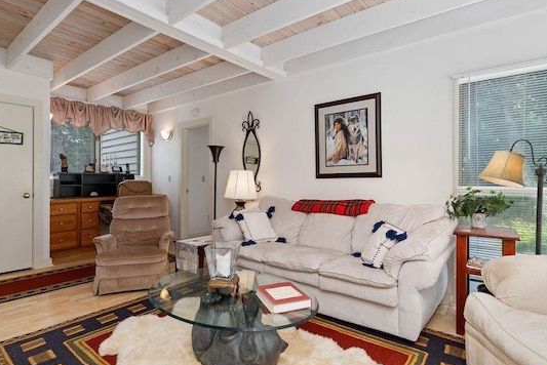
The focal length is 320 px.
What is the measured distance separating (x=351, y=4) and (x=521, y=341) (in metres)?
2.55

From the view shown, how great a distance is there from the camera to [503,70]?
257 cm

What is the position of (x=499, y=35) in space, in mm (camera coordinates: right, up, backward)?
(1808, 1177, -2602)

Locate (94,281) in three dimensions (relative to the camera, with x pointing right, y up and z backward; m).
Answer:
(-1.71, -0.95, -3.09)

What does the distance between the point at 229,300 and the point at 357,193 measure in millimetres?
1980

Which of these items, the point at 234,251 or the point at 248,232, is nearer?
the point at 234,251

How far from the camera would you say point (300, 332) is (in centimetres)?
227

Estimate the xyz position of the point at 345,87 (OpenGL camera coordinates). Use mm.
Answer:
(769, 1011, -3467)

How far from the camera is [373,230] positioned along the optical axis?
2.78 m

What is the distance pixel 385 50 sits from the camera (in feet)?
10.4

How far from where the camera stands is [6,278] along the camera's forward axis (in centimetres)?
367

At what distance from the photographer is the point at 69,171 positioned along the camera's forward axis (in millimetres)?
5245

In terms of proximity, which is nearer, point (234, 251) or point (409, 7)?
point (234, 251)

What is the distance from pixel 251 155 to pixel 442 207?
7.98 ft

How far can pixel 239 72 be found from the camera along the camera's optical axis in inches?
153

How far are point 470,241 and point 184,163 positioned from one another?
4239 mm

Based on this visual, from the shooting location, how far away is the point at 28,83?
4055 millimetres

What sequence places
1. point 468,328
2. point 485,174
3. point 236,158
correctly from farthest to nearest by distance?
point 236,158 > point 485,174 > point 468,328

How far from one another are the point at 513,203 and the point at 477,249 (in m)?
0.49

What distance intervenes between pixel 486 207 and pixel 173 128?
15.5ft

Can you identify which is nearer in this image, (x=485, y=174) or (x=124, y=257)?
(x=485, y=174)

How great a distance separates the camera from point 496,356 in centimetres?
159

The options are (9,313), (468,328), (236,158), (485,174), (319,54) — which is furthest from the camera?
(236,158)
